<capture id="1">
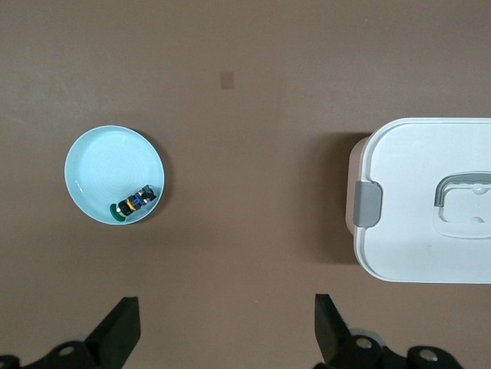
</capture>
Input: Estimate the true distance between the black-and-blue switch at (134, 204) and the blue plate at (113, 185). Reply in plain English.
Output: Straight-line distance, the black-and-blue switch at (134, 204) to the blue plate at (113, 185): 7.1 centimeters.
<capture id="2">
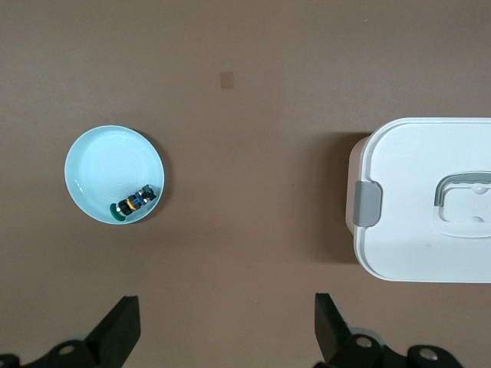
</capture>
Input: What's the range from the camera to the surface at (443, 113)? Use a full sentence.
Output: Seen from the camera, the surface at (443, 113) lies at a depth of 54.2 centimeters.
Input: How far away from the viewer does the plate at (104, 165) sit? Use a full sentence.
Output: From the lens, the plate at (104, 165) is about 56.2 centimeters away.
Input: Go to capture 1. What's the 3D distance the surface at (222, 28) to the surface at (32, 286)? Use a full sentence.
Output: The 3D distance between the surface at (222, 28) and the surface at (32, 286) comes to 63.4 centimeters.
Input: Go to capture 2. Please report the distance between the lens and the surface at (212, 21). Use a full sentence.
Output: Measured from the camera, the surface at (212, 21) is 52.0 centimeters away.
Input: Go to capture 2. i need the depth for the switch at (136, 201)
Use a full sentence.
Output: The switch at (136, 201) is at a depth of 53.4 centimeters.
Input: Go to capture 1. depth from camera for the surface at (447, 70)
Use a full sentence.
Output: The distance between the lens and the surface at (447, 70) is 53.0 centimeters.
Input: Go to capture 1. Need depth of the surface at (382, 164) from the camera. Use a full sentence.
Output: The camera sees the surface at (382, 164) at a depth of 40.5 centimeters.
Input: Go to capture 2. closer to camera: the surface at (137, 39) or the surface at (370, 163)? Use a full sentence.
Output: Between the surface at (137, 39) and the surface at (370, 163), the one more in the foreground is the surface at (370, 163).
